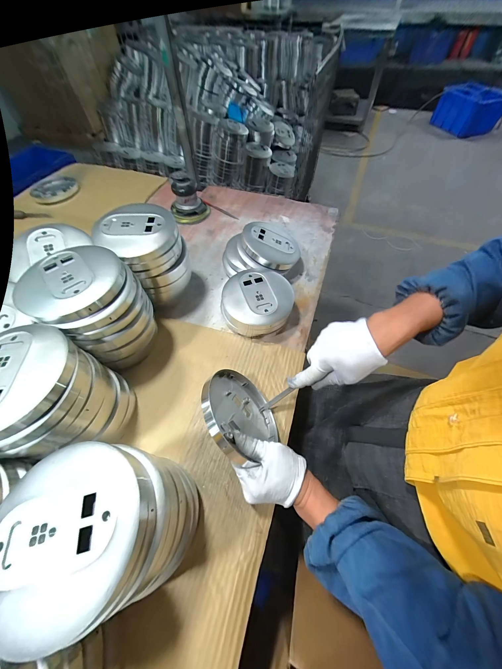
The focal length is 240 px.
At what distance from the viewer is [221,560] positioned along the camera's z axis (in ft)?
0.978

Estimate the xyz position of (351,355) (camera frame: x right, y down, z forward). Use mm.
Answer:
(125, 26, 298)

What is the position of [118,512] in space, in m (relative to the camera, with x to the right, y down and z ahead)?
(-0.111, 0.149, 0.200)

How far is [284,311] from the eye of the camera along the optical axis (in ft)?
1.436

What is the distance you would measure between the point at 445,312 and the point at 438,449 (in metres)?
0.162

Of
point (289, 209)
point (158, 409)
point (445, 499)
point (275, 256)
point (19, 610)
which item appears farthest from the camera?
point (289, 209)

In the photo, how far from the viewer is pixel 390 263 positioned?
158.4cm

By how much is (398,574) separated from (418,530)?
0.245ft

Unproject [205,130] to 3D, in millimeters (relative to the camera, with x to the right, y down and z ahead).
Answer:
(-199, -892, 1046)

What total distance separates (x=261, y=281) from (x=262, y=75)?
4.709 feet

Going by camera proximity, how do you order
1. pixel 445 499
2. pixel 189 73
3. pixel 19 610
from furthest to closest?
1. pixel 189 73
2. pixel 445 499
3. pixel 19 610

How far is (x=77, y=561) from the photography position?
7.15 inches

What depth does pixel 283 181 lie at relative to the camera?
112.9 centimetres

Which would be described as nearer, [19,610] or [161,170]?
[19,610]

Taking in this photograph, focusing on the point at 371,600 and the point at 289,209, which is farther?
the point at 289,209

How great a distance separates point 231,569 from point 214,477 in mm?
101

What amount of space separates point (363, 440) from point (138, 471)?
0.314m

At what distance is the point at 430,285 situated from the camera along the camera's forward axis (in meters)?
0.298

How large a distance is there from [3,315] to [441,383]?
55.4 cm

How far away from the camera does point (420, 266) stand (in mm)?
1597

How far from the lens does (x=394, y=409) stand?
381 mm

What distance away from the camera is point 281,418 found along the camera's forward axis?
1.288 ft

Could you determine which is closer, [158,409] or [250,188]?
[158,409]
